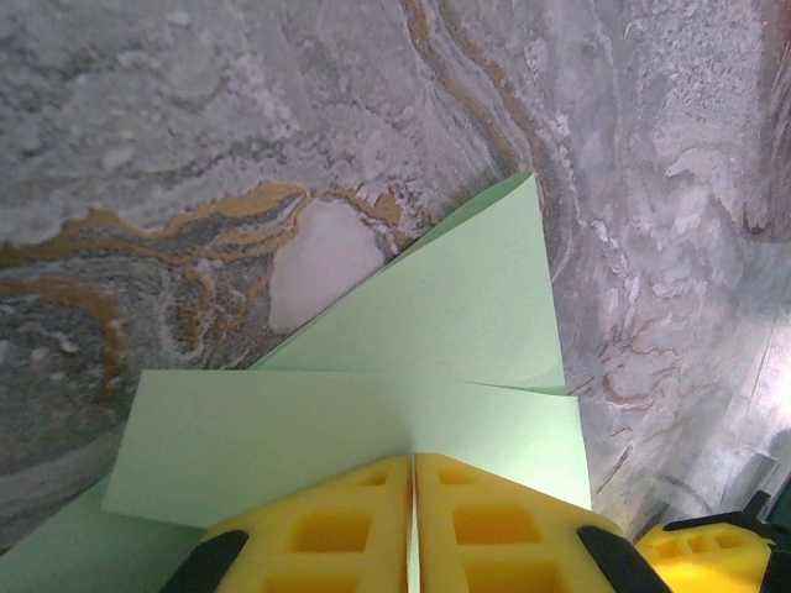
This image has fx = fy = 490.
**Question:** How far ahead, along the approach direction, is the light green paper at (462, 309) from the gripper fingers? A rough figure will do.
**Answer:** 1 centimeter in the pointing direction.

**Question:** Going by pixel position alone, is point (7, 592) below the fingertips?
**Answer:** Yes.

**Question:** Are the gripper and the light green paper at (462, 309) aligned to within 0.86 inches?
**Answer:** No

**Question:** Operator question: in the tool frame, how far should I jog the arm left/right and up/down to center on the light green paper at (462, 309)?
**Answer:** Move 0.4 inches right and 1.3 inches up.

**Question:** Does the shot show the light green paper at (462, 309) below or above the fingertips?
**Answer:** The light green paper at (462, 309) appears above the fingertips in the shot.

